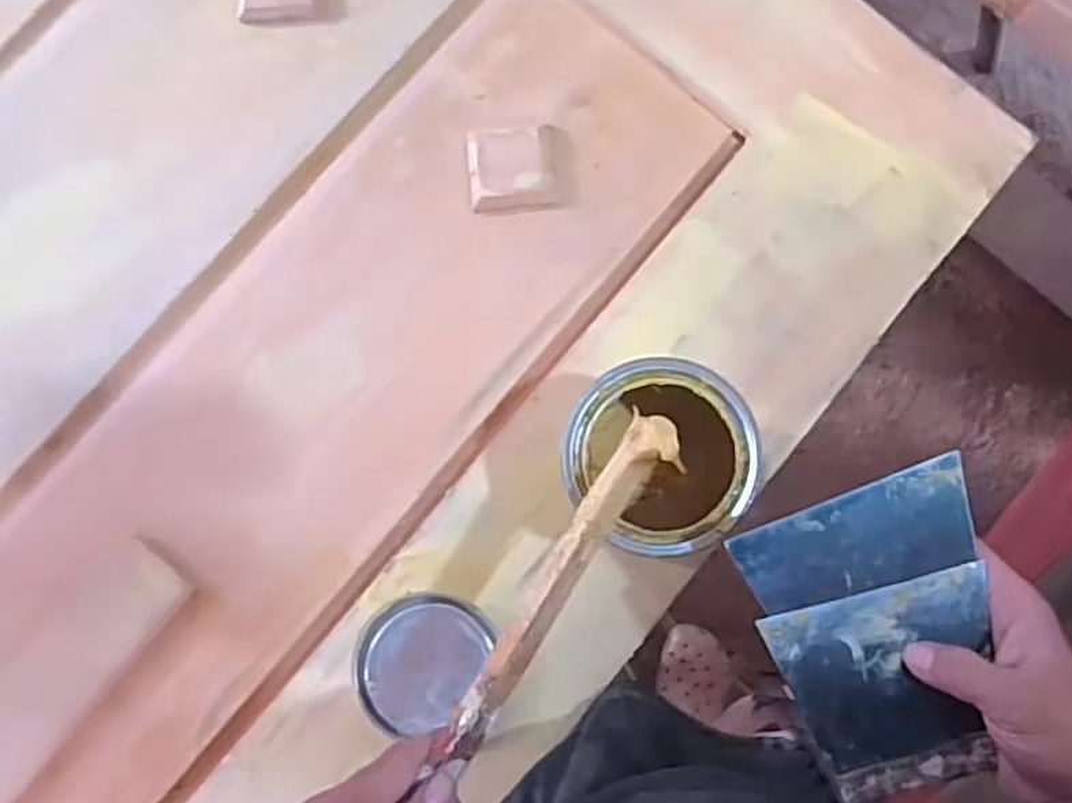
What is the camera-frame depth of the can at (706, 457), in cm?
49.4
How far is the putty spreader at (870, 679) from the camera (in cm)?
39.9
